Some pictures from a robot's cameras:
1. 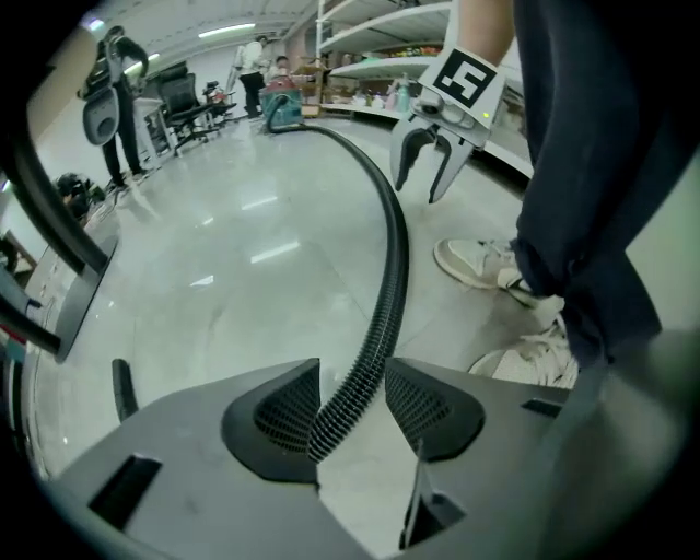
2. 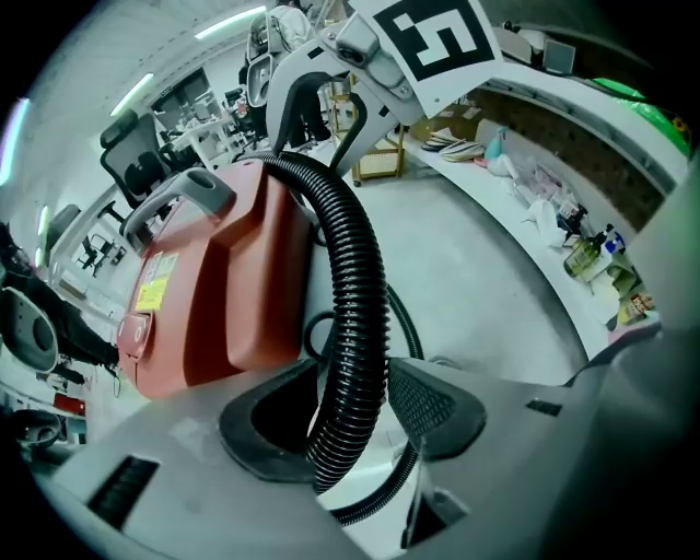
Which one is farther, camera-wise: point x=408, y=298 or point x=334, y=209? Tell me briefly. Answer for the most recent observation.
Of point x=408, y=298 and point x=334, y=209, the camera is farther from point x=408, y=298.

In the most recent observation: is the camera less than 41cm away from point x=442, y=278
No.

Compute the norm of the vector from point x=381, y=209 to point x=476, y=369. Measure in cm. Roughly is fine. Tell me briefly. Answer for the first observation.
As the crow flies, point x=381, y=209 to point x=476, y=369 is 35cm.

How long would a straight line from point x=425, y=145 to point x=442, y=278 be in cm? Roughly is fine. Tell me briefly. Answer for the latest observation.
Measured in 3D, the distance from point x=425, y=145 to point x=442, y=278 is 68cm.

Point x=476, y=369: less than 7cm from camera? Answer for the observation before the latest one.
No.

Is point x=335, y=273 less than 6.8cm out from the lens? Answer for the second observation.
No.

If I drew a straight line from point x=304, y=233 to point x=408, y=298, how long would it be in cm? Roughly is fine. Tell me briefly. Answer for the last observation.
distance from point x=304, y=233 to point x=408, y=298 is roughly 43cm

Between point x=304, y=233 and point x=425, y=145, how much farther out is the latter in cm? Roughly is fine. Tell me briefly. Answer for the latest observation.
The additional distance from the camera to point x=425, y=145, beyond point x=304, y=233, is 49cm.

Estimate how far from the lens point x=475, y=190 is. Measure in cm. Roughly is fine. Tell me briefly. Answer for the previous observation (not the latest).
From the lens, point x=475, y=190 is about 55cm away.

